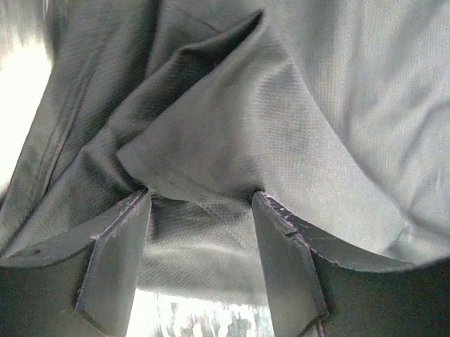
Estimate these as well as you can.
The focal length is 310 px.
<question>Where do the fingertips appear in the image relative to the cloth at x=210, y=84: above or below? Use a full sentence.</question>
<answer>In the image, the fingertips are below the cloth at x=210, y=84.</answer>
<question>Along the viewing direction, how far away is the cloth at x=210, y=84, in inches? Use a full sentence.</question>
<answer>In camera coordinates, the cloth at x=210, y=84 has a depth of 5.2 inches.</answer>
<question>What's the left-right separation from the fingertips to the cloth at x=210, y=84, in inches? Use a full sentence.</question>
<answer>I need to move sideways to line up with the cloth at x=210, y=84, and the move is 0.2 inches right.</answer>
